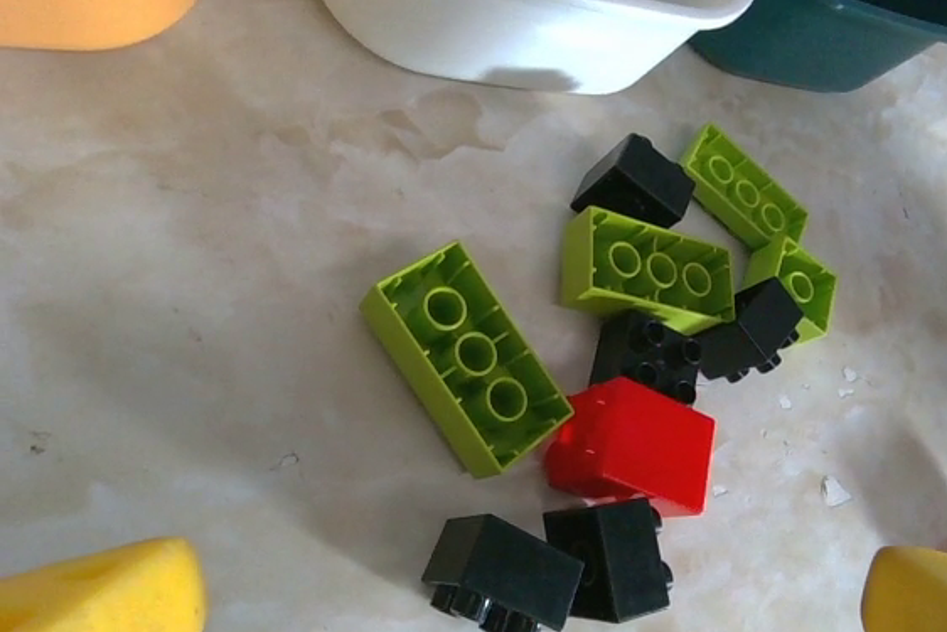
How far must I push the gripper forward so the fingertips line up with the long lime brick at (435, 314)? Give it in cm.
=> Roughly 11.3 cm.
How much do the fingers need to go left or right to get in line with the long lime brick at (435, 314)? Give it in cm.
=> Left: 2.9 cm.
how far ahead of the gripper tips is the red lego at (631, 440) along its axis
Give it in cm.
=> Roughly 9.4 cm.
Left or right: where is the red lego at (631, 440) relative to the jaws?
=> Right.
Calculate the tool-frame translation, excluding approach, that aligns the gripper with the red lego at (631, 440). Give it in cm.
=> Right: 2.9 cm, down: 4.2 cm.
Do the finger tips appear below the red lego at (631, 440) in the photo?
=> Yes.
